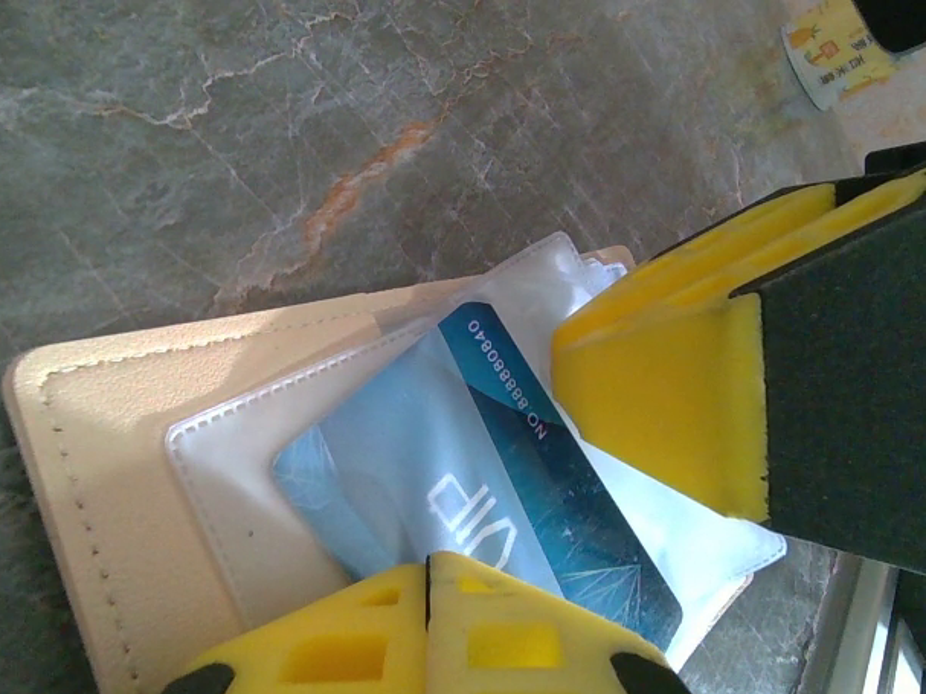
Prompt: how much further forward from the fingertips to the blue credit card
(in centimeters)
Response: 1.9 cm.

Prompt: Should the gripper go up or down in the onboard camera view so it's aimed squarely at the blue credit card?
Response: Up.

